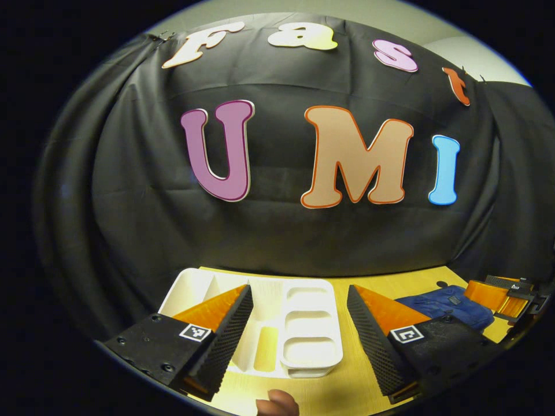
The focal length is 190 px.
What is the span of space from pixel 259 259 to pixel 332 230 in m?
0.25

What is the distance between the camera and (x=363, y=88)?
384 millimetres

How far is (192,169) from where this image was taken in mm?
481

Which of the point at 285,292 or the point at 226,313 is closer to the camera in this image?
the point at 226,313

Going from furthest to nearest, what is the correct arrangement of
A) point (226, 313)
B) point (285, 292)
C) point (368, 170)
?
point (368, 170), point (285, 292), point (226, 313)

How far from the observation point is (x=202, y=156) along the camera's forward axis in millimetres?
465

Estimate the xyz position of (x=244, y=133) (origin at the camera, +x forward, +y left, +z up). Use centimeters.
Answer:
(43.5, 9.0, 21.4)

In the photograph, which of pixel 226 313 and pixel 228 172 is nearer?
pixel 226 313

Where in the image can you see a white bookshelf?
[303,324]

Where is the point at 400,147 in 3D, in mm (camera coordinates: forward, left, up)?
(421, -347, 203)

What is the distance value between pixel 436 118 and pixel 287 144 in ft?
1.75

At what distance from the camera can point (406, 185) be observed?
45.8cm

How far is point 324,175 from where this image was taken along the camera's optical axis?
1.524 feet

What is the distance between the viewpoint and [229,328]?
0.09m

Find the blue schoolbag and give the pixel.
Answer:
[447,305]

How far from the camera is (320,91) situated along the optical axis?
0.40m

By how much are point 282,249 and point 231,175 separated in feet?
0.94

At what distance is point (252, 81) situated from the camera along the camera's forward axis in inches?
15.71

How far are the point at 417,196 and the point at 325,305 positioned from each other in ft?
1.56
